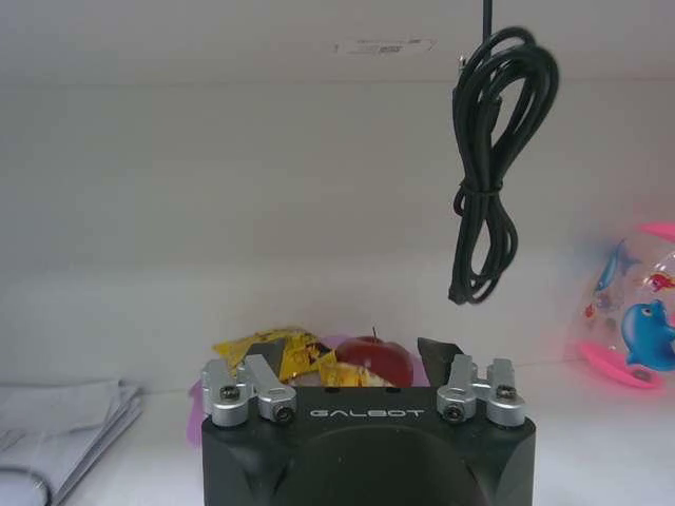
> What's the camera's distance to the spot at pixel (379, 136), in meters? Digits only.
0.441
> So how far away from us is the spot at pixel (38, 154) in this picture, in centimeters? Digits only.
41.4
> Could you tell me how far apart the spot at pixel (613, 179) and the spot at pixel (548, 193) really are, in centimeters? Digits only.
7.9
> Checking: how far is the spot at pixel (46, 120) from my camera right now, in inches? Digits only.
16.1
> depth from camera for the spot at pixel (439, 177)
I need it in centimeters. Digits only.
45.7
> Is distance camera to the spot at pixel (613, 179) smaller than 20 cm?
No
